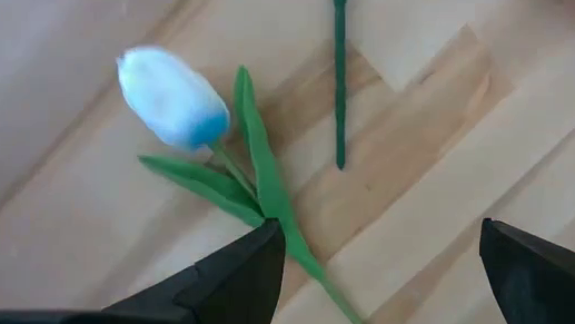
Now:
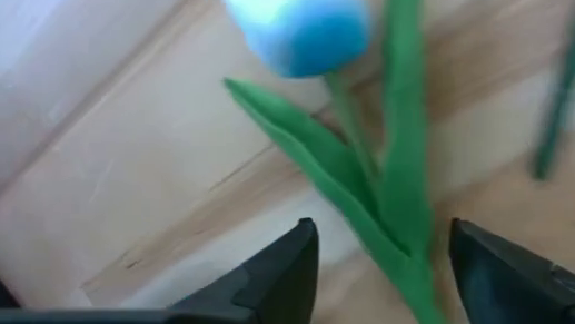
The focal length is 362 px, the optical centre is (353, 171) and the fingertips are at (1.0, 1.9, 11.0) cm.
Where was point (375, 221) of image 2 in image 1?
[262, 216]
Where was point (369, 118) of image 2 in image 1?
[242, 158]
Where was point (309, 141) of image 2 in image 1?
[210, 182]
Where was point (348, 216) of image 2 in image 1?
[244, 219]
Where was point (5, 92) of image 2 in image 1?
out of view
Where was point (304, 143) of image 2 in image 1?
[207, 184]
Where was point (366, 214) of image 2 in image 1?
[257, 215]
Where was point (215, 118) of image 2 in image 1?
[132, 183]
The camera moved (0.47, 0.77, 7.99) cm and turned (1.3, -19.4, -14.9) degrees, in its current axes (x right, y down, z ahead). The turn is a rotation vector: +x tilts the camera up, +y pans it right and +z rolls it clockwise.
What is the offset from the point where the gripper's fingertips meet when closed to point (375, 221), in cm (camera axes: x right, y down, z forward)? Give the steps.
In image 1: (262, 216)
Lens distortion: small
Without the rotation = (262, 216) rotated by (-1.3, 19.4, 14.9) degrees = (376, 214)
Parallax in y = 214 - 221 = -7 px, too small to triangulate
Estimated depth ≈ 10.5 cm
Right of the camera = (x - centre x) · depth / focal length = (375 - 353) · 10.5 / 362 = 0.6 cm
Down from the camera = (y - centre y) · depth / focal length = (221 - 171) · 10.5 / 362 = 1.5 cm
From the fingertips = (right, down, depth) - fingertips = (0.6, 1.5, 10.5) - (1.0, 1.9, 11.0) = (-0.4, -0.4, -0.5) cm
Is that point where the fingertips would close? yes
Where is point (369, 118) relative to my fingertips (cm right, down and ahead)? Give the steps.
In image 1: (242, 158)
Lens distortion: small
Without the rotation = (242, 158) rotated by (-1.3, 19.4, 14.9) degrees = (372, 155)
Parallax in y = 155 - 118 = 37 px
Pixels from centre = 155 - 171 = -16 px
Depth = (focal length · move down - pixels from centre · move ahead) / parallax = (362 · 0.77 - (-16) · 7.99) / 37 = (278.74 - (-127.84)) / 37 = 406.58 / 37 = 11.0 cm
Right of the camera = (x - centre x) · depth / focal length = (369 - 353) · 11.0 / 362 = 0.5 cm
Down from the camera = (y - centre y) · depth / focal length = (118 - 171) · 11.0 / 362 = -1.6 cm
From the fingertips = (right, down, depth) - fingertips = (0.5, -1.6, 11.0) - (1.0, 1.9, 11.0) = (-0.5, -3.5, 0.0) cm
Is that point where the fingertips would close? no
